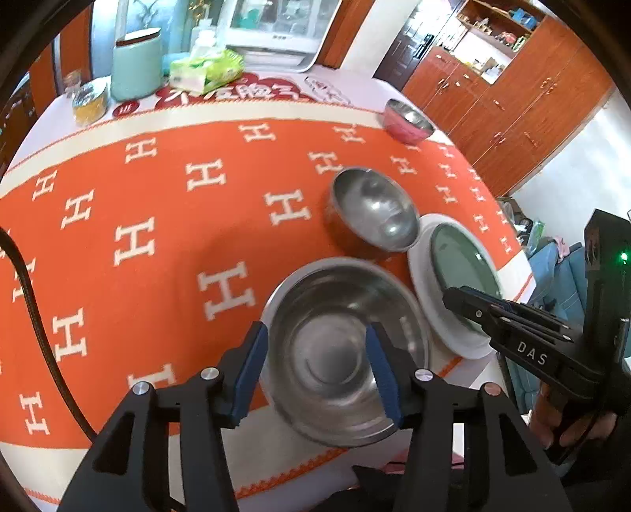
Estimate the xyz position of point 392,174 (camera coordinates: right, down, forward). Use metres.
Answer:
(0.134, -0.157, 0.376)

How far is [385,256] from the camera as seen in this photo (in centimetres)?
23.7

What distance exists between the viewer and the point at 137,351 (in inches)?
6.09

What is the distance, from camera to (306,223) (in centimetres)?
26.8

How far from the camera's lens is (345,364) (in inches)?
8.27

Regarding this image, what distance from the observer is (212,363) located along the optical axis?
175mm

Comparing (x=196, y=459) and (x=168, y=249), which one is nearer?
(x=196, y=459)

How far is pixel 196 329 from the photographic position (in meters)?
0.182

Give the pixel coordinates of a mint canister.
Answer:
[136, 65]

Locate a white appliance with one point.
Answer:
(275, 28)

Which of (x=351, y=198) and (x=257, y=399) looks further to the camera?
(x=351, y=198)

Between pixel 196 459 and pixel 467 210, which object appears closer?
pixel 196 459

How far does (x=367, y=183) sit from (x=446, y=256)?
0.449 feet

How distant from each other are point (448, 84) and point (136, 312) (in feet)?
7.792

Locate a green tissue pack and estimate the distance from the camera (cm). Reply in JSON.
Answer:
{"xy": [206, 70], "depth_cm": 28.6}

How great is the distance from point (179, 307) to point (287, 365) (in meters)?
0.105

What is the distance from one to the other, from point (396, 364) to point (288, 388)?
11.4 centimetres

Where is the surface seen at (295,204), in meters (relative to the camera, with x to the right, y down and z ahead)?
(-0.021, -0.072, 0.275)

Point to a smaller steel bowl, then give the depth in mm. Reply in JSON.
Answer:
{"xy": [372, 208], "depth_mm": 269}

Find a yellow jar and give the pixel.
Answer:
[90,102]

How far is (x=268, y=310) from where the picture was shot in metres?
0.164

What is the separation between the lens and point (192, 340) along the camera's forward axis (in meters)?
0.177

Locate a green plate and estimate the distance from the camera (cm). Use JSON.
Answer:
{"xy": [463, 267], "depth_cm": 30.8}
